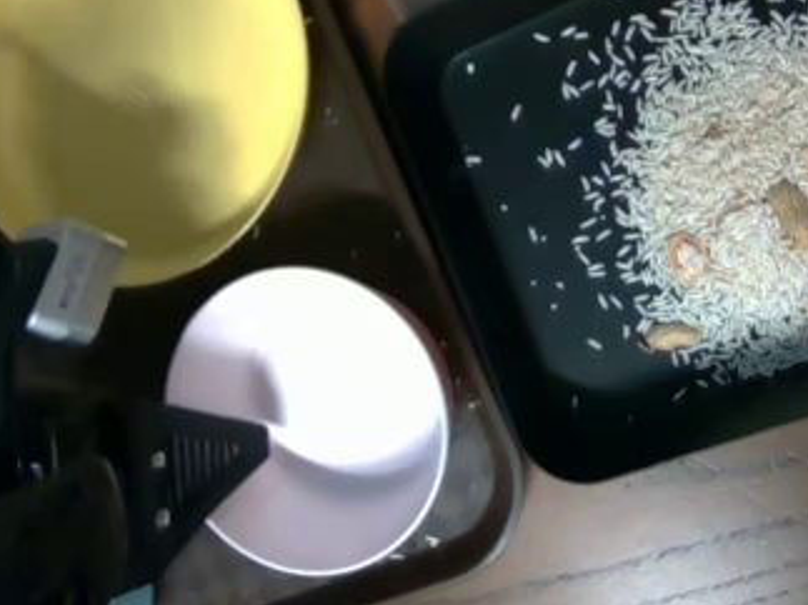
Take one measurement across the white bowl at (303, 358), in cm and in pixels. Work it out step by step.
Physical size ~ 12.4 cm
Edge pixels: (307, 268), (307, 573)
Size in pixels = 573 - 268 = 305 px
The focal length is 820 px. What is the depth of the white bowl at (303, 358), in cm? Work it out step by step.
Distance from the camera = focal length * physical size / size in pixels = 820 * 12.4 / 305 = 33.3 cm
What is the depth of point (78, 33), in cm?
38.1
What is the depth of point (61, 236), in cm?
28.4
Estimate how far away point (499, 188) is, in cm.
33.9
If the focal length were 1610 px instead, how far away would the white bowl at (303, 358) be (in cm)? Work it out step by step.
Distance from the camera = focal length * physical size / size in pixels = 1610 * 12.4 / 305 = 65.5 cm
